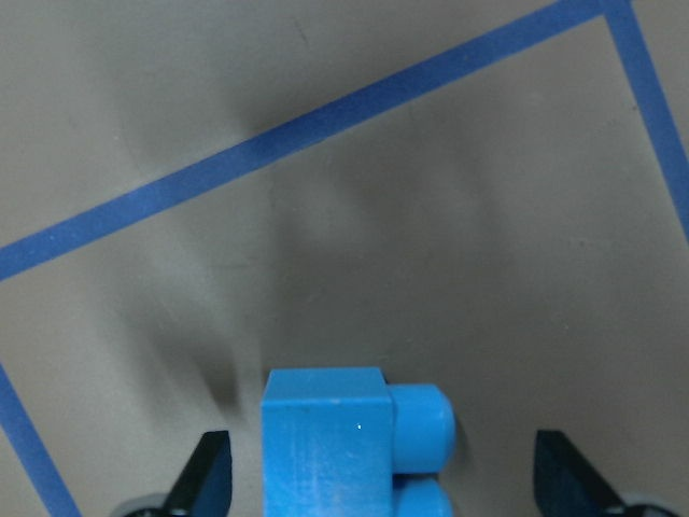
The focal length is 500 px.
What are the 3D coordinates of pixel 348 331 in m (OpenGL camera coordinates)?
(0.000, -0.025, -0.168)

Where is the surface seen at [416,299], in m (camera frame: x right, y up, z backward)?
(0.023, -0.014, -0.168)

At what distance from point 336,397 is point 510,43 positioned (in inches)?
4.90

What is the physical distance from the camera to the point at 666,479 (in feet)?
0.587

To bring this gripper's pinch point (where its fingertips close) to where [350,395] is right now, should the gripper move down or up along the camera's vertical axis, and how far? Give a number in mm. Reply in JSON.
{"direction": "up", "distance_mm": 21}

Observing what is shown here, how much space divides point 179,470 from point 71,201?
0.315ft

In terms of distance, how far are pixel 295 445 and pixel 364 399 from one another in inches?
0.87

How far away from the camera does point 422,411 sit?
142mm

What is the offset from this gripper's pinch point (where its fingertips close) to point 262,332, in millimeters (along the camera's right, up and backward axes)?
(-41, 33, -6)

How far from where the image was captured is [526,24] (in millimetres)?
162

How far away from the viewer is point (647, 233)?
6.70 inches

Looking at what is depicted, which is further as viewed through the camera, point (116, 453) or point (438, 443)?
point (116, 453)

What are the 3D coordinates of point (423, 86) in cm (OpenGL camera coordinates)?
(2.4, 5.5, -16.2)

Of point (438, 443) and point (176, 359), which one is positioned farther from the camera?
point (176, 359)

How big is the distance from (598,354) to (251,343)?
120 millimetres

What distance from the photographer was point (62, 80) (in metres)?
0.156

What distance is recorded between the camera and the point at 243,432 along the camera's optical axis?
0.556 ft

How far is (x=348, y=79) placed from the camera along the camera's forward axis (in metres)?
0.160

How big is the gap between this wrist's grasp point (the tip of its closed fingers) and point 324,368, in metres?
0.030

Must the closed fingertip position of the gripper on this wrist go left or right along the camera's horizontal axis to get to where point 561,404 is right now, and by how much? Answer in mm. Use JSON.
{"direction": "right", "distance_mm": 62}

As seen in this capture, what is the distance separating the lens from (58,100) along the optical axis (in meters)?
0.157

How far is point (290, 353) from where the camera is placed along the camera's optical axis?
0.168 metres

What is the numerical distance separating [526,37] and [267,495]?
0.526 feet
